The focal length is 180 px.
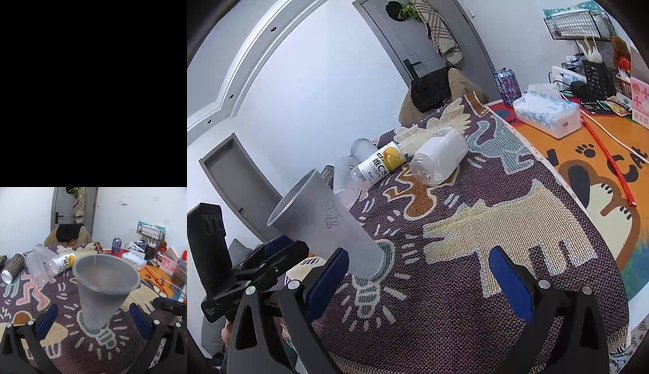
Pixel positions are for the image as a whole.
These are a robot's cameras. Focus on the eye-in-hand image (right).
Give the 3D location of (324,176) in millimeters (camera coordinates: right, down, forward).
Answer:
(-302, -66, 512)

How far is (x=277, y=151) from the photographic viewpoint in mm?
1877

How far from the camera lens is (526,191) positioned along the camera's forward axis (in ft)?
0.653

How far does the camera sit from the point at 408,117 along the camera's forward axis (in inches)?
42.18

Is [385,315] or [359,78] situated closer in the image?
[385,315]

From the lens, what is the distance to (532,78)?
2.705 feet

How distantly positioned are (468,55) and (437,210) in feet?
5.801

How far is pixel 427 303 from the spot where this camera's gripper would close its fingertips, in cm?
8.4

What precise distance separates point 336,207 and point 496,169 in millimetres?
233

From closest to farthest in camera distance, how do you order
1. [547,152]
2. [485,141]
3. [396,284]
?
[396,284], [547,152], [485,141]

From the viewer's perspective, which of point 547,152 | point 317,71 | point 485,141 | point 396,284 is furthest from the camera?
point 317,71

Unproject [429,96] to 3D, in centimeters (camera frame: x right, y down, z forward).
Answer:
(7.0, -59.5, 92.3)

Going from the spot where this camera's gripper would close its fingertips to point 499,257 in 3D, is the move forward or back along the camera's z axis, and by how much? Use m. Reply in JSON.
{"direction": "back", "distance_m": 0.032}

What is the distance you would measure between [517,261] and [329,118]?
2.126m

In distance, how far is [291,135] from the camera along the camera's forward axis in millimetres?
1766

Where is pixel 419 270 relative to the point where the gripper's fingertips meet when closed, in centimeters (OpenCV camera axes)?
(0.1, 5.1, 7.0)

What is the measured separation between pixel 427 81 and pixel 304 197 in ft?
3.419

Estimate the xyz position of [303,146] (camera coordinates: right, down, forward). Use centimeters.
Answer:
(-146.9, -65.6, 187.6)

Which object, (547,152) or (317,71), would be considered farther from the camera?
(317,71)

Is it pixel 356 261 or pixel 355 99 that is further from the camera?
pixel 355 99

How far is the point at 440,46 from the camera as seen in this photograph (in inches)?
44.13

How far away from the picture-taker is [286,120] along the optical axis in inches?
63.86

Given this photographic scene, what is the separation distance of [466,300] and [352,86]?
77.46 inches

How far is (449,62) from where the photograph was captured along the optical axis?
4.105 feet

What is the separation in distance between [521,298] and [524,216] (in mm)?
134

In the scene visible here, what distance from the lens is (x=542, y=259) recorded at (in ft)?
0.435

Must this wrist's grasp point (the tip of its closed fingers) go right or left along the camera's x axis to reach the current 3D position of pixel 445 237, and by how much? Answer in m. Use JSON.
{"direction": "right", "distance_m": 0.034}
